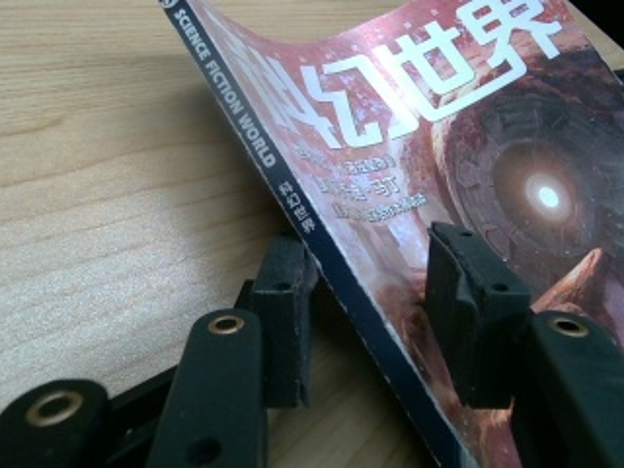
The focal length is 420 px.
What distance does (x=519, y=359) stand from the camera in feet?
0.230

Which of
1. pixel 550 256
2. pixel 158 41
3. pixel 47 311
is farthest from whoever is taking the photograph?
pixel 158 41

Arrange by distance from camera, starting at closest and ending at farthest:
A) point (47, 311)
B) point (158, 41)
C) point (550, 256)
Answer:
point (47, 311) → point (550, 256) → point (158, 41)

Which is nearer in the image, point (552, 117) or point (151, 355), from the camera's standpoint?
point (151, 355)

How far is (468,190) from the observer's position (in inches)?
5.10

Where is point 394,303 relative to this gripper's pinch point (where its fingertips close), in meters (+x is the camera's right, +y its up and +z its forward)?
(0.005, -0.008, -0.016)

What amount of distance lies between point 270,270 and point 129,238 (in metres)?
0.045

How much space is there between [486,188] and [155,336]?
0.103 metres

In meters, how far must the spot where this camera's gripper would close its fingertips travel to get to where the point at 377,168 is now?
0.028

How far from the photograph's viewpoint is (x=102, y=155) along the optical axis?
0.115 metres

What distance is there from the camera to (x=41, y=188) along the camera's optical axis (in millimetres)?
104

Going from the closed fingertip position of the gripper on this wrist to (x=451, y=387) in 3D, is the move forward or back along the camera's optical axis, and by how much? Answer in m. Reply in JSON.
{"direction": "back", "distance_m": 0.022}

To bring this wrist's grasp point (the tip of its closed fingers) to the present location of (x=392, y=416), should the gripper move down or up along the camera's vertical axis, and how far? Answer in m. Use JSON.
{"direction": "down", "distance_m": 0.038}

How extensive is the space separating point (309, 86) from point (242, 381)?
96 mm

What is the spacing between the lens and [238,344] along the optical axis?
0.062m

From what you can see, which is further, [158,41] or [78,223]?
[158,41]

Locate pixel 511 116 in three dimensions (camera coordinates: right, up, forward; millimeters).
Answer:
(66, 39, 137)

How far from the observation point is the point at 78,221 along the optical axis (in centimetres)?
10.2

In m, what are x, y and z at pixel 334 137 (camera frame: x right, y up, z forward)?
(0.006, 0.027, 0.120)

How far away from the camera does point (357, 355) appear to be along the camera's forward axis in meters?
0.104

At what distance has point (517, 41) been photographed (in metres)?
0.142

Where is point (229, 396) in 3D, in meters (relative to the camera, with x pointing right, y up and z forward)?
(-0.010, -0.020, 0.053)

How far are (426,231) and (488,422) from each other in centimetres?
5.1

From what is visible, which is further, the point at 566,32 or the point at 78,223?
the point at 566,32

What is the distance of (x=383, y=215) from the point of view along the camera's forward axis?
11.4 centimetres

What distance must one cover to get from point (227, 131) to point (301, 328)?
8.2 centimetres

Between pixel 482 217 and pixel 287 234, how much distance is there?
2.63 inches
